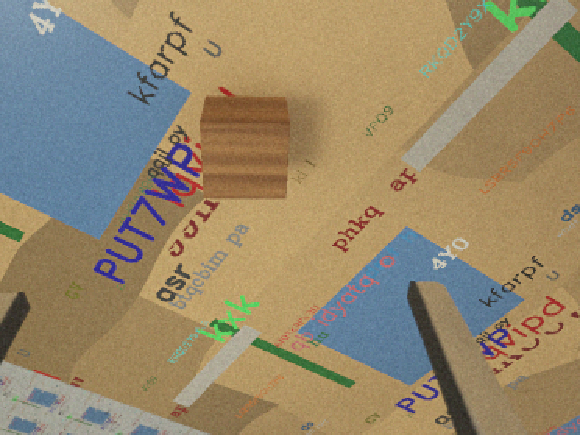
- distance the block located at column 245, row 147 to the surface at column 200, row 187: 47 millimeters
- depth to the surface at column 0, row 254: 215 millimeters
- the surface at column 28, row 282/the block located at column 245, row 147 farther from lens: The surface at column 28, row 282
